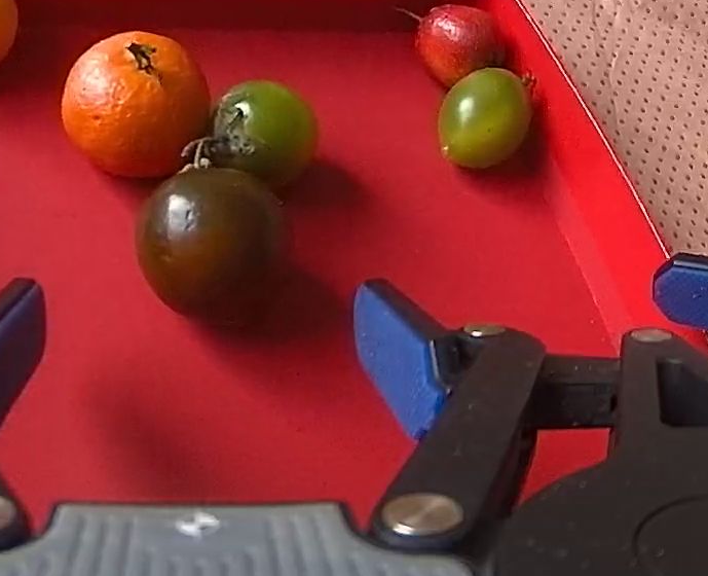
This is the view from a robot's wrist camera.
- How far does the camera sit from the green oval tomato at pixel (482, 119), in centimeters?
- 23.3 centimetres
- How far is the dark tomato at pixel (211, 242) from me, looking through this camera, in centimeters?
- 17.1 centimetres
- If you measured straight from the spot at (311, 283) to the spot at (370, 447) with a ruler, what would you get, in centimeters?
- 4.8 centimetres
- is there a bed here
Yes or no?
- no
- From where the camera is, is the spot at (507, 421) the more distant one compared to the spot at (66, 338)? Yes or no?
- no
